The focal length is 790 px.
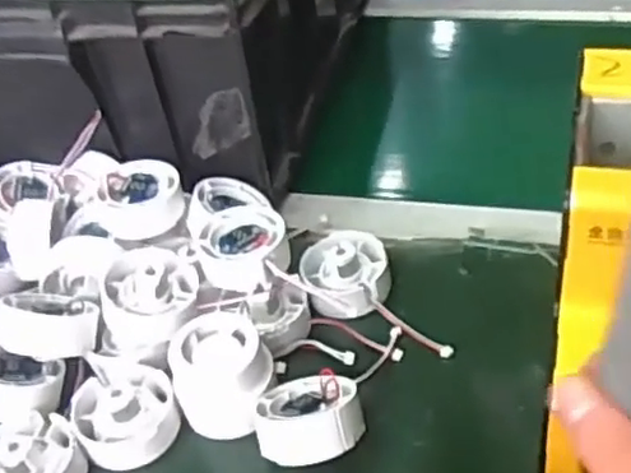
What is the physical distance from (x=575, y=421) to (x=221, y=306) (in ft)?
0.891

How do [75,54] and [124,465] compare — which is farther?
[75,54]

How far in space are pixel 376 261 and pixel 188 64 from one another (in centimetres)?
18.4

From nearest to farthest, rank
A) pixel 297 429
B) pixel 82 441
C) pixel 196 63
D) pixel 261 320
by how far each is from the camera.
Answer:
pixel 297 429
pixel 82 441
pixel 261 320
pixel 196 63

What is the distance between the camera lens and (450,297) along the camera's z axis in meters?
0.480

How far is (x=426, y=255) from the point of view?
51.3 centimetres

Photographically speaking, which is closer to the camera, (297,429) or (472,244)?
(297,429)

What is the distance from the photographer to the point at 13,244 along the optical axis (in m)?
0.530

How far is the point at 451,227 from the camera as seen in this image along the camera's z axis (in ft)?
1.767

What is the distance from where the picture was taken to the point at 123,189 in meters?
0.521

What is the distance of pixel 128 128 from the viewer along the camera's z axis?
22.40 inches

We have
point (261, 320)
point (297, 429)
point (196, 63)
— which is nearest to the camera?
point (297, 429)

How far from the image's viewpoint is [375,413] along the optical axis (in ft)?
1.391

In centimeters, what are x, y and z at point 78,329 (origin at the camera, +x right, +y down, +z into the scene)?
(-13.6, 5.4, 46.6)

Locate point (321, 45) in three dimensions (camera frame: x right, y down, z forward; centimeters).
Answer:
(0.6, -16.3, 68.5)

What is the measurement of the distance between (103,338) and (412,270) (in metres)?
0.193

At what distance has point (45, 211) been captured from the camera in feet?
1.740

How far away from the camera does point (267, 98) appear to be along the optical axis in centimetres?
54.0

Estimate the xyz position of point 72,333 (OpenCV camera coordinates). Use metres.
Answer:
(-0.139, 0.056, 0.464)

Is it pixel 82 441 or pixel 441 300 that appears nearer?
pixel 82 441

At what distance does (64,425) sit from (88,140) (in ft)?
0.653

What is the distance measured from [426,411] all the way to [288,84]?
28.2cm

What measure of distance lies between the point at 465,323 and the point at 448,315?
14mm
